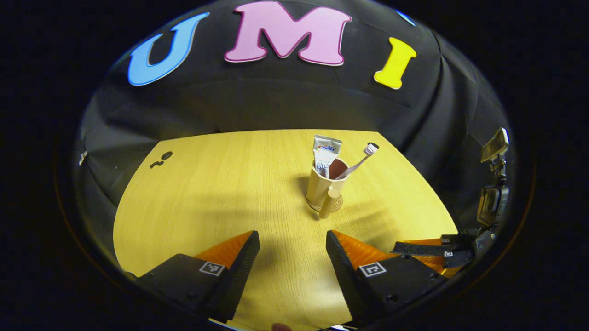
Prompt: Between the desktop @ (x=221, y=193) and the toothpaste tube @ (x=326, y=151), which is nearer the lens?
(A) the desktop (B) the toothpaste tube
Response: B

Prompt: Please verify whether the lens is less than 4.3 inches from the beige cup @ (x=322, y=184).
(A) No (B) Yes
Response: A

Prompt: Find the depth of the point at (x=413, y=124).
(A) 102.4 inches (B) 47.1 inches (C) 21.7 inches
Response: C

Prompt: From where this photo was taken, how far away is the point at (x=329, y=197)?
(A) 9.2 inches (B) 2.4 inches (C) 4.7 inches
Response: A

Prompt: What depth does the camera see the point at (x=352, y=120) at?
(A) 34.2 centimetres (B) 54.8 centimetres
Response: B

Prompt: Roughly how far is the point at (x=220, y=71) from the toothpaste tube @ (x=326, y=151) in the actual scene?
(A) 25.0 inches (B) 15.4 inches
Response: B

